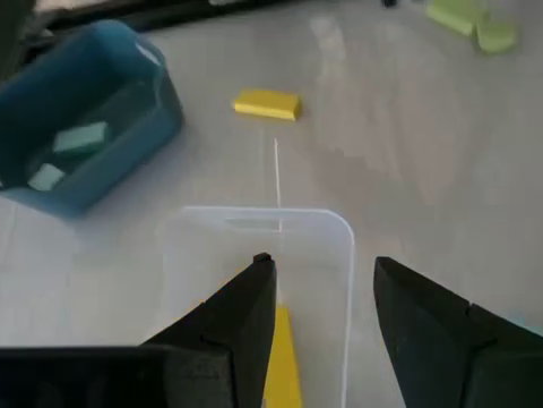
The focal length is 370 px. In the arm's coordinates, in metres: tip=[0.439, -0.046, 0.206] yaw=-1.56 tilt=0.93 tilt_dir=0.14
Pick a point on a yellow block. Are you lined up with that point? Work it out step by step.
Yellow block: at (282, 360)
Spot straight below the gripper: (351, 374)
Offset right in the image ~ -0.049 m
Offset up in the image ~ 0.008 m
Image right, in the arm's axes = (cos(yaw), sin(yaw)) = (cos(-1.56), sin(-1.56)) = (0.011, -1.000)
Image up, in the arm's axes = (-sin(yaw), cos(yaw)) = (1.000, 0.011)
Move = offset right * image right + offset up * image up = -0.049 * (0.011, -1.000) + 0.008 * (1.000, 0.011) = (0.007, 0.049) m
Goal = tip + move = (0.439, -0.046) + (0.007, 0.049) = (0.446, 0.003) m
Distance to move = sqrt(0.007**2 + 0.049**2) = 0.049 m
Lined up (within 0.02 m)? 0.049 >= 0.02, so no
